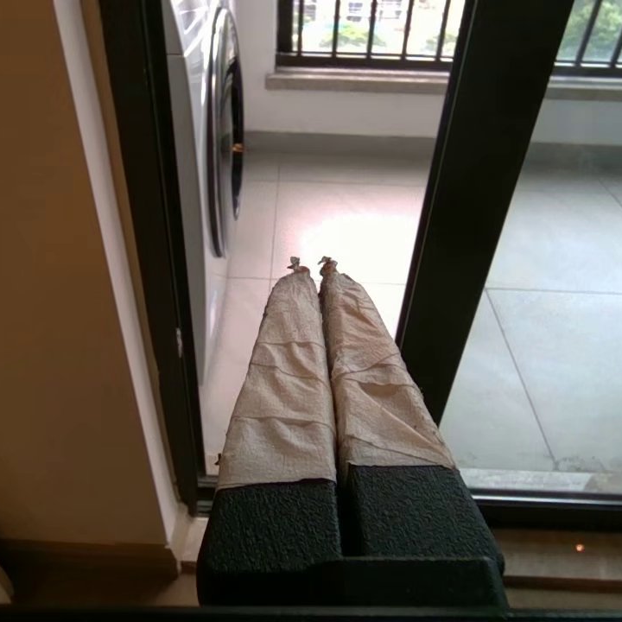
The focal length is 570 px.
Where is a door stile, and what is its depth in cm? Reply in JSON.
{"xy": [474, 190], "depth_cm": 55.6}
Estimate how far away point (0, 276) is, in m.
0.55
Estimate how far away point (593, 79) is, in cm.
53.1
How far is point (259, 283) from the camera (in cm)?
148.6
